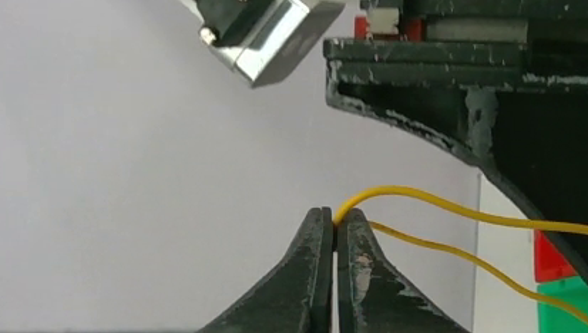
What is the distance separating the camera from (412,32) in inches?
6.70

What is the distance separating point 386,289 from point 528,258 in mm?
639

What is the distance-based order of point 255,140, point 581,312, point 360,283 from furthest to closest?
1. point 255,140
2. point 581,312
3. point 360,283

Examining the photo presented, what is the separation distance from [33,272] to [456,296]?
0.499m

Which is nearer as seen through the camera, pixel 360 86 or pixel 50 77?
pixel 360 86

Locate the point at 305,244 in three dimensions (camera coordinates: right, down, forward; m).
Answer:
(0.002, 0.014, 0.117)

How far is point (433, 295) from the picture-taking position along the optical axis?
78.2cm

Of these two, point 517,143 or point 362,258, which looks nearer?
point 362,258

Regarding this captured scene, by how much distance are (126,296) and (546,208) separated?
60.3cm

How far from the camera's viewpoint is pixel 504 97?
0.484ft

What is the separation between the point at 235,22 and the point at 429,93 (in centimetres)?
7.9

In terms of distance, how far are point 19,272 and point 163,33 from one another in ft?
1.034

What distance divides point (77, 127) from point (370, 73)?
623 mm

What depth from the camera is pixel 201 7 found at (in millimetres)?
206

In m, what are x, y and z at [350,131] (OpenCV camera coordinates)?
(0.076, -0.046, 0.804)

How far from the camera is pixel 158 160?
2.396 ft

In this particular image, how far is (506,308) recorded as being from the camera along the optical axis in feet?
2.310

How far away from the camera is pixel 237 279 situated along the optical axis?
0.725 meters

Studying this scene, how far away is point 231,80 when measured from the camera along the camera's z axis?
0.774 m

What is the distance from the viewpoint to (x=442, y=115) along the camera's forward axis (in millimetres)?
153

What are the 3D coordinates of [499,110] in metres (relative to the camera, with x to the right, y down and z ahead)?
(0.051, -0.014, 0.148)

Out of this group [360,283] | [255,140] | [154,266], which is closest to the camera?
[360,283]
